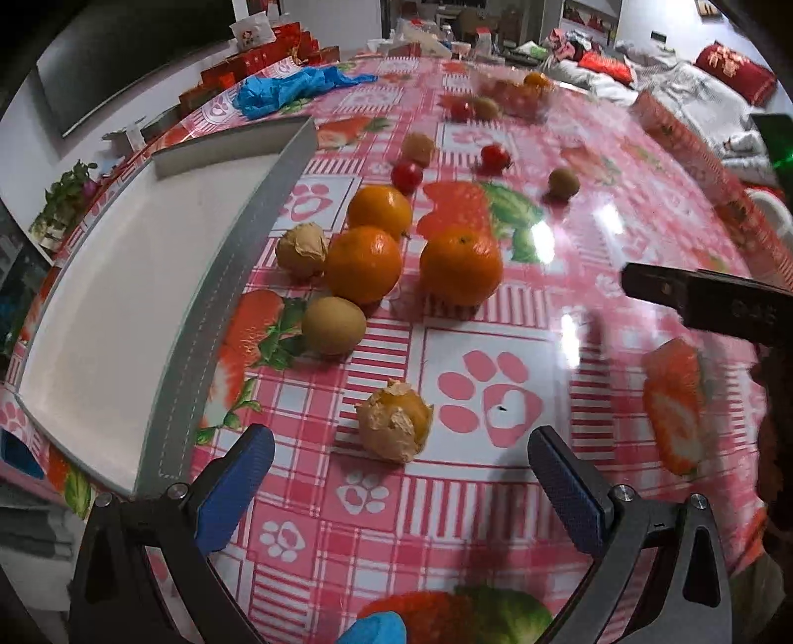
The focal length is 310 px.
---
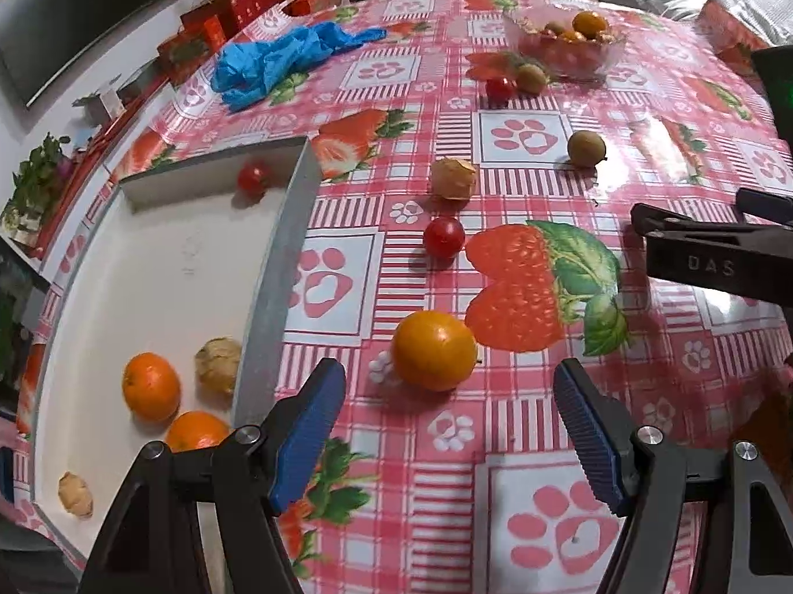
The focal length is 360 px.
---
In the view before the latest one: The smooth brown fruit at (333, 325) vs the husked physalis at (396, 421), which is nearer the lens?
Of the smooth brown fruit at (333, 325) and the husked physalis at (396, 421), the shallower in depth is the husked physalis.
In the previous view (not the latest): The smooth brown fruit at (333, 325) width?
The smooth brown fruit at (333, 325) is approximately 2.7cm in width.
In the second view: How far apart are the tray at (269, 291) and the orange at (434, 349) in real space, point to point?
From the tray at (269, 291) to the orange at (434, 349) it is 8.6cm.
